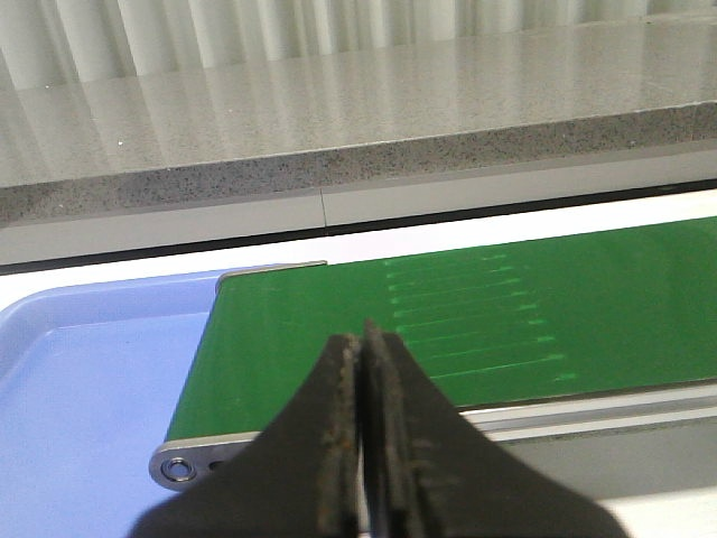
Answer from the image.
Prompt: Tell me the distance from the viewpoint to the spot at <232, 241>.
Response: 59.4 cm

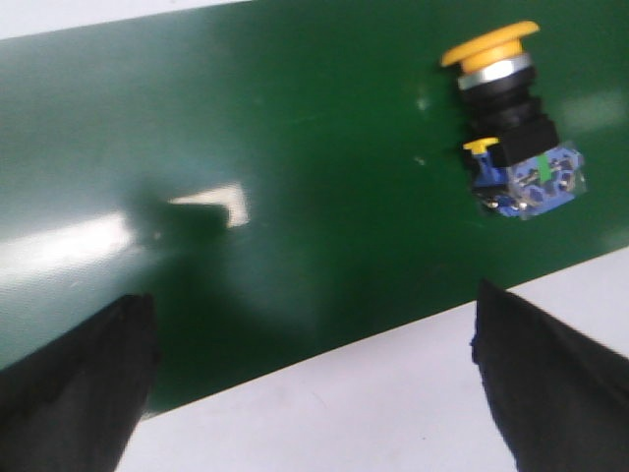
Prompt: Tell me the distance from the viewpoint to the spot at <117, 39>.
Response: 18.6 cm

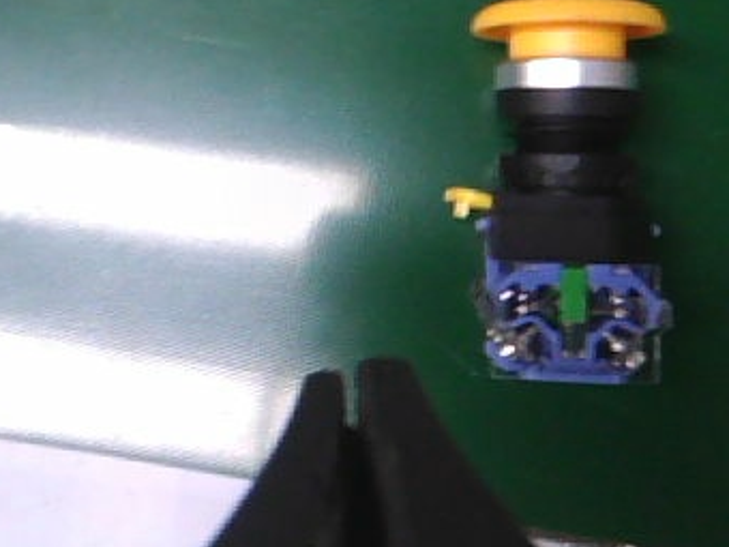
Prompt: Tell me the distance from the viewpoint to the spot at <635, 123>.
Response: 23.3 cm

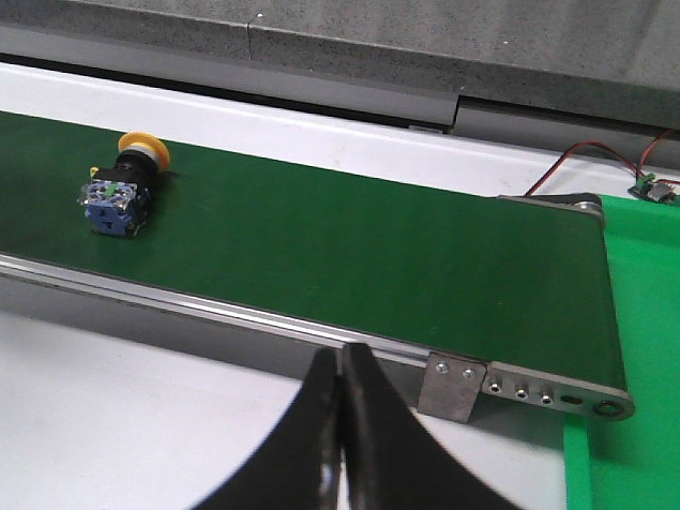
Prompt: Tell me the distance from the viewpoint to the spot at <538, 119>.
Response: 55.4 cm

